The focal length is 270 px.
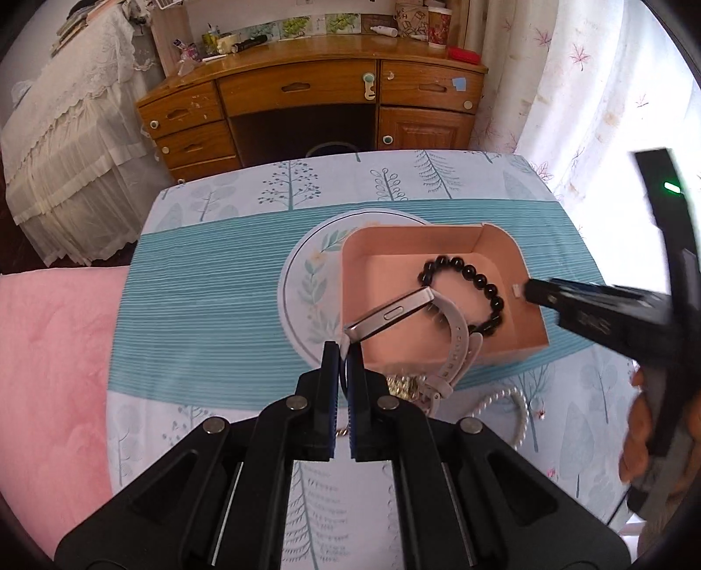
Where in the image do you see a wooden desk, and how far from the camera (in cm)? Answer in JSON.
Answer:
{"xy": [307, 97], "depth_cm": 68.6}

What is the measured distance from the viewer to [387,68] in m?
0.595

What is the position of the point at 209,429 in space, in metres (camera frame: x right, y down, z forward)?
(-0.038, 0.043, 0.060)

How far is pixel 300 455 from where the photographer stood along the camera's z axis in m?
0.063

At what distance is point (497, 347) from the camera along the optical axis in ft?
0.703

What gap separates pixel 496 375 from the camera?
0.678ft

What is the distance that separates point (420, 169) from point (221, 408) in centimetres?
38.1

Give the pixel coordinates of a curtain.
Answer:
(583, 79)

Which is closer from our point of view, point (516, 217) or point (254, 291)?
point (254, 291)

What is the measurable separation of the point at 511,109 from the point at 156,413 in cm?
92.6

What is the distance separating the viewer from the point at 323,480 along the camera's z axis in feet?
0.554

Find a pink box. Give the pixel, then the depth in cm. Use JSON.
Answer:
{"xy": [412, 248], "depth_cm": 26.3}

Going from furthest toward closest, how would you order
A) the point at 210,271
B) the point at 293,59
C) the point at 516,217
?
1. the point at 293,59
2. the point at 516,217
3. the point at 210,271

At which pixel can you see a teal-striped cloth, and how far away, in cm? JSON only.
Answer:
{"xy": [206, 307], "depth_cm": 25.3}

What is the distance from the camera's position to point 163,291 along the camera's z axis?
266 millimetres

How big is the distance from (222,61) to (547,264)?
1141mm

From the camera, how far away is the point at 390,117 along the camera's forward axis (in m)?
0.742

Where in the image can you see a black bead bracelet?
(478, 281)

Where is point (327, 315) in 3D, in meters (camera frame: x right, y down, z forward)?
(-0.014, 0.037, 0.246)

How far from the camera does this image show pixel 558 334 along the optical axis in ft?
0.716

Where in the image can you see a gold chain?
(401,386)

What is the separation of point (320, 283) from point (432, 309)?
11.2 centimetres

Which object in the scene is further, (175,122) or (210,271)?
(175,122)
